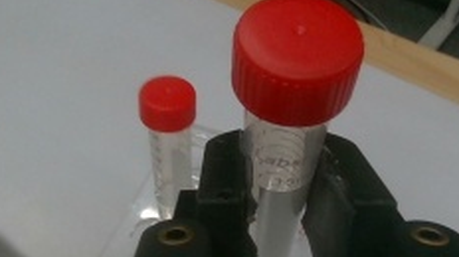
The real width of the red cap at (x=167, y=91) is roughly 2.0 cm.
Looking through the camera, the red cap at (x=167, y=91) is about 15.5 cm away.
